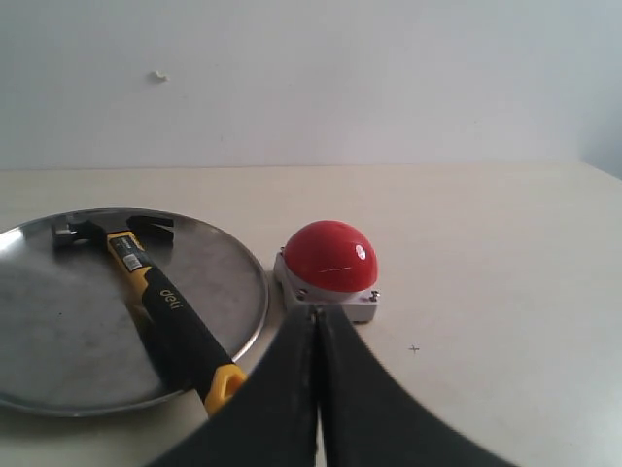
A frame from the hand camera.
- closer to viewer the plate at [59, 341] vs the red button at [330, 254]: The plate.
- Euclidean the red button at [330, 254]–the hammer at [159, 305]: 154 millimeters.
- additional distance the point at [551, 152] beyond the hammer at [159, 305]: 595 millimeters.
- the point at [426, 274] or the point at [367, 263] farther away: The point at [426, 274].
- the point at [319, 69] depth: 673 millimeters.
